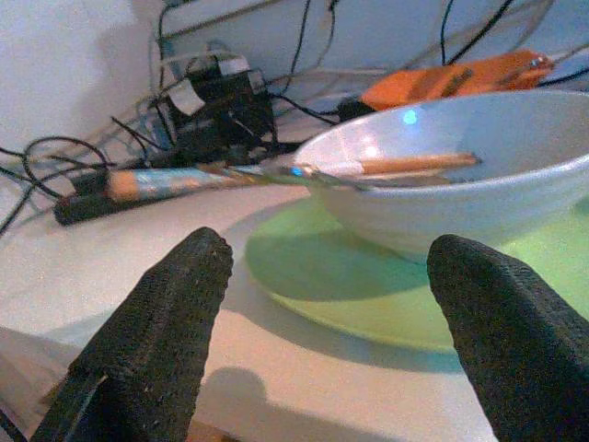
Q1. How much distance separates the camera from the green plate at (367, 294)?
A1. The camera is 186 mm from the green plate at (367, 294).

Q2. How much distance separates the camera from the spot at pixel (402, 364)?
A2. The camera is 156 mm from the spot at pixel (402, 364).

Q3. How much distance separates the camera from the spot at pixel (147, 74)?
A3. The camera is 671 mm from the spot at pixel (147, 74).

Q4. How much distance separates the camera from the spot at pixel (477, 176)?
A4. The camera is 232 mm from the spot at pixel (477, 176).

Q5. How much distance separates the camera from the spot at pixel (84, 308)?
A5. The camera is 271 mm from the spot at pixel (84, 308).

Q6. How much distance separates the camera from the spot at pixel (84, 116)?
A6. The camera is 576 mm from the spot at pixel (84, 116).

